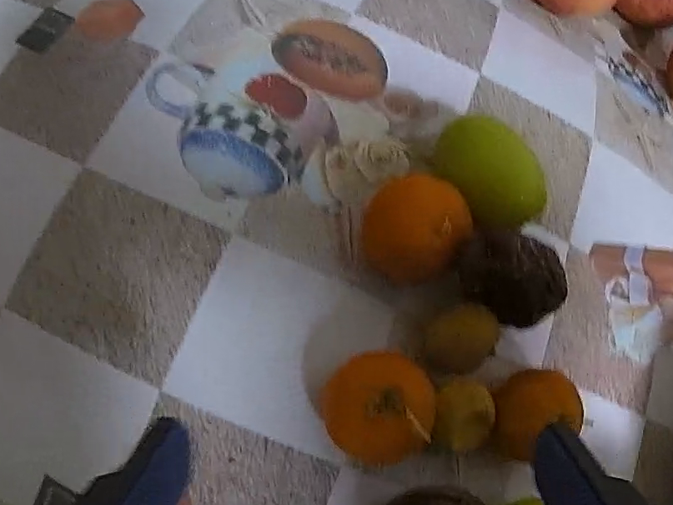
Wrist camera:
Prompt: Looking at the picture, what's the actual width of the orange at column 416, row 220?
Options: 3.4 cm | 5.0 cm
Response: 3.4 cm

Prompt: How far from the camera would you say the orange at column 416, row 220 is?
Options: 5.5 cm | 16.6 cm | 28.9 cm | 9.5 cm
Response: 16.6 cm

